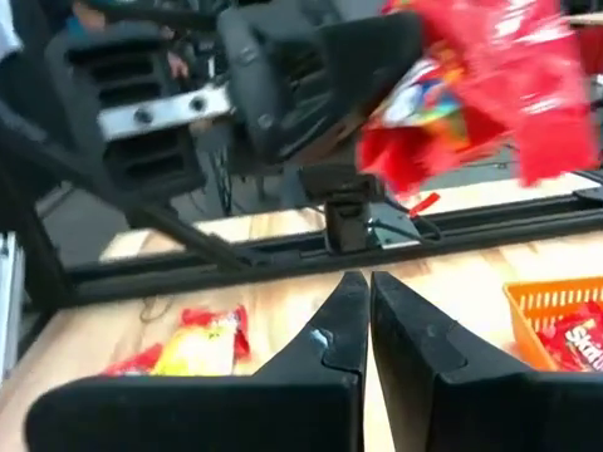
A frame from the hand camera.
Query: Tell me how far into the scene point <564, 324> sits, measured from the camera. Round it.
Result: Point <564, 324> sits about 32 cm away.
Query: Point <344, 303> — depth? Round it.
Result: I'd estimate 8 cm.
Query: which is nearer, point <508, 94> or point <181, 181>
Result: Point <508, 94>, I think.
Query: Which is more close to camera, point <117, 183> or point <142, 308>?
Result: Should be point <117, 183>.
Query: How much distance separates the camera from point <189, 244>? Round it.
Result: I'd say 48 cm.
